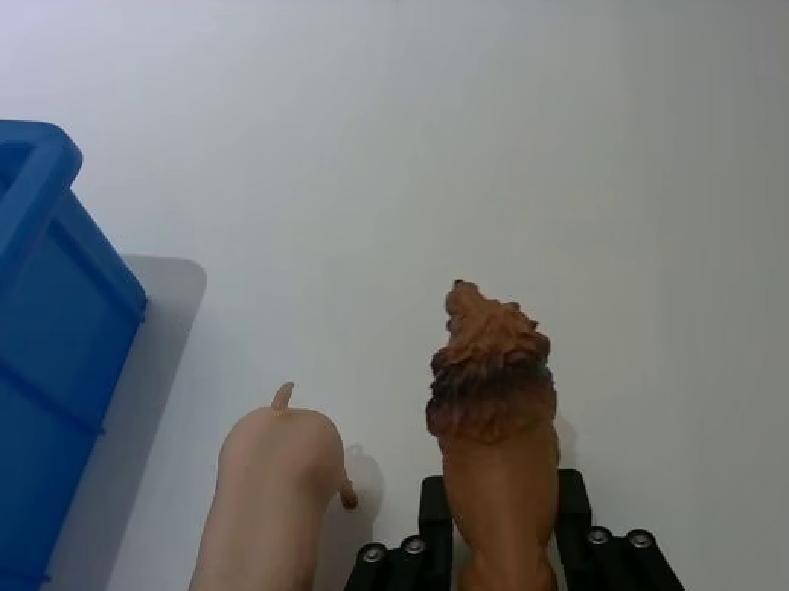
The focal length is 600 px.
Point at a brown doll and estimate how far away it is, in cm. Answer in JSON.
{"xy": [495, 419], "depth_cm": 14.4}
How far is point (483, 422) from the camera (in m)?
0.144
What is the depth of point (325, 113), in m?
0.297
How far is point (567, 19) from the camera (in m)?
0.339
